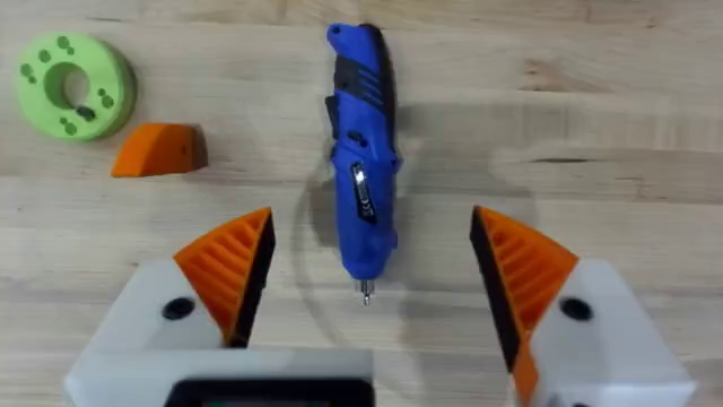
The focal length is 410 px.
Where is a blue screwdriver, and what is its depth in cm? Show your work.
Position in the image: (363, 102)
Endpoints: (355, 26), (373, 279)
Size in pixels = sqrt((373 - 355)^2 + (279 - 26)^2) = 254 px
Actual size ≈ 19.8 cm
Distance from the camera = focal length * actual size / size in pixels = 410 * 19.8 / 254 = 32.0 cm
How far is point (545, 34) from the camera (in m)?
0.345
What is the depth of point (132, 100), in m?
0.353
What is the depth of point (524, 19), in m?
0.344
